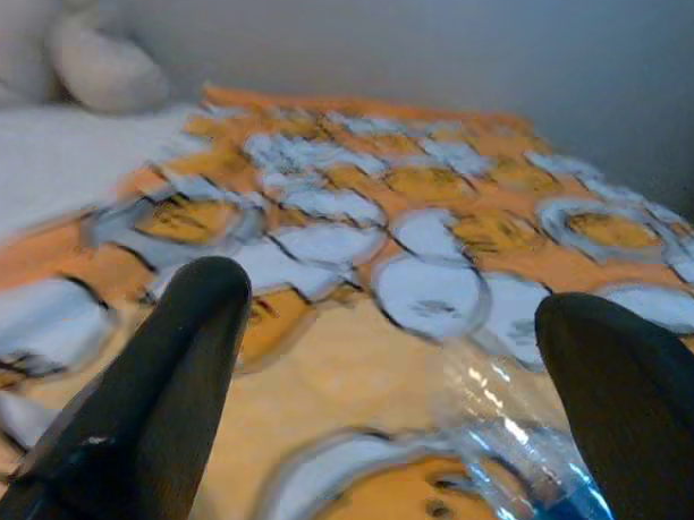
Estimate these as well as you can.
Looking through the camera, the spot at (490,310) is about 420 mm away.
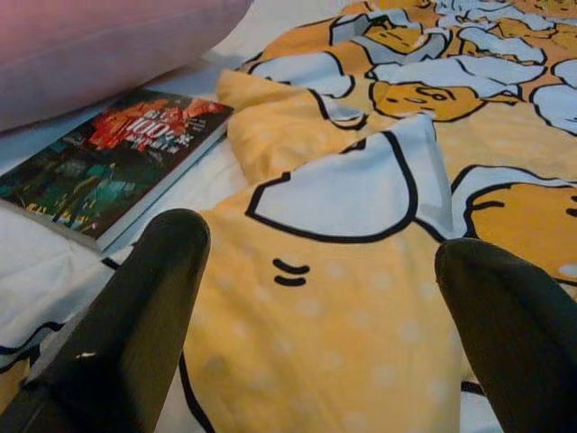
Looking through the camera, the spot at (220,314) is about 230 mm away.
